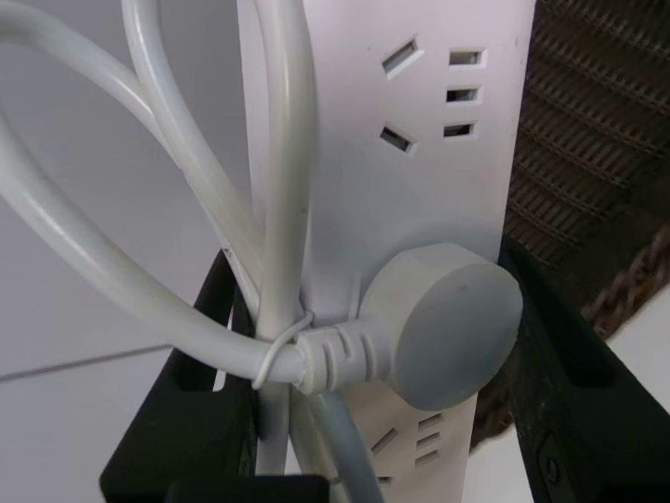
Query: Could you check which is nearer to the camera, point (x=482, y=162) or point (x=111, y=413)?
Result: Point (x=482, y=162) is closest.
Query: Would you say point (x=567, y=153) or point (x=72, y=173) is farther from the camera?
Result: Point (x=72, y=173) lies farther out.
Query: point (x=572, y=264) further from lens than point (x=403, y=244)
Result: Yes.
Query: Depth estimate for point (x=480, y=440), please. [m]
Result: Somewhere near 0.235 m.
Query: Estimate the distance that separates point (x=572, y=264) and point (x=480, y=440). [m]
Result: Somewhere around 0.110 m.
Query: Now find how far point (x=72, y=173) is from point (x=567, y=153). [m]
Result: They're about 0.344 m apart.
